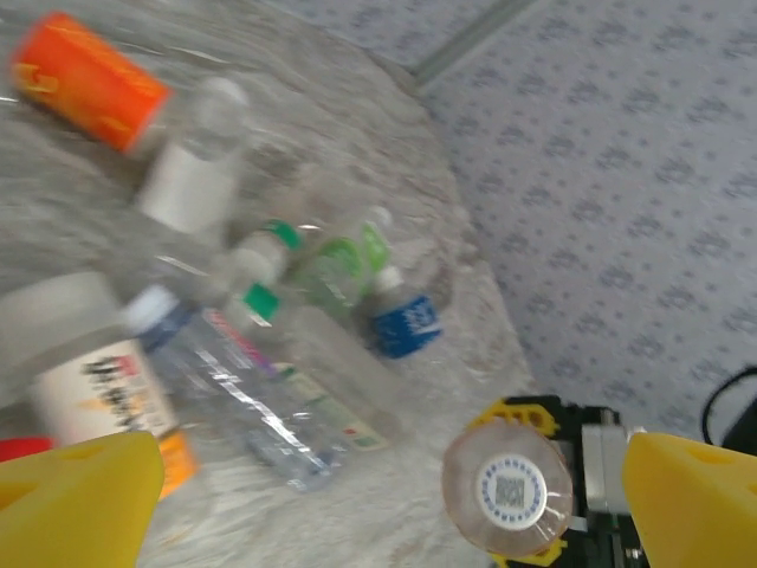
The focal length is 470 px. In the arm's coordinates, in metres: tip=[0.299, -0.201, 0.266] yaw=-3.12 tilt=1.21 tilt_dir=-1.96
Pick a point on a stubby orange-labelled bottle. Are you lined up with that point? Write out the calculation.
Stubby orange-labelled bottle: pixel (66, 70)
Going straight down, the gripper lands at: (38, 537)
Error right in the image ≈ -0.090 m, after correcting for the viewing angle (in raw pixels, the point is right of the landing spot)
Error up in the image ≈ 0.247 m
Image right, in the arm's axes = (cos(yaw), sin(yaw)) = (cos(-3.12), sin(-3.12)) = (-1.000, -0.022)
Image up, in the arm's axes = (-sin(yaw), cos(yaw)) = (0.022, -1.000)
Move = error right · image right + error up · image up = -0.090 · (-1.000, -0.022) + 0.247 · (0.022, -1.000) = (0.095, -0.245) m
Goal = tip + move = (0.299, -0.201) + (0.095, -0.245) = (0.394, -0.446) m
Distance to move = √(0.095² + (-0.245)²) = 0.263 m
Lined up (within 0.02 m)? 0.263 ≥ 0.02, so no
